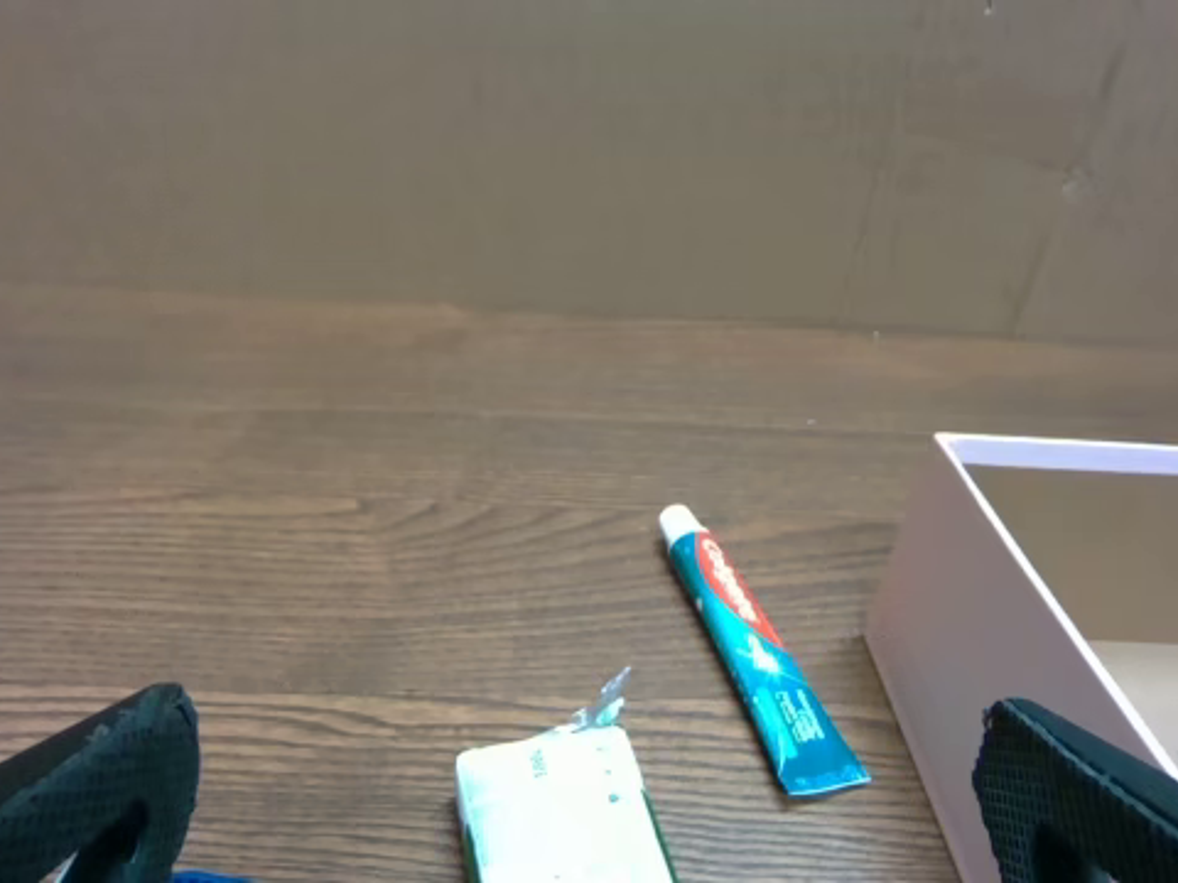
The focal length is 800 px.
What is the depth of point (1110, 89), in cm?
53.5
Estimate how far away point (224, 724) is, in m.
0.28
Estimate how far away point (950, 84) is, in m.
0.53
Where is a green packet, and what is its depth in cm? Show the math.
Position in the image: (550, 788)
Edges: (462, 821), (642, 778)
Apparent span = sqrt((642 - 462)^2 + (821 - 778)^2) = 185 px
Real span ≈ 5.5 cm
Depth = focal length * real span / apparent span = 800 * 5.5 / 185 = 23.8 cm
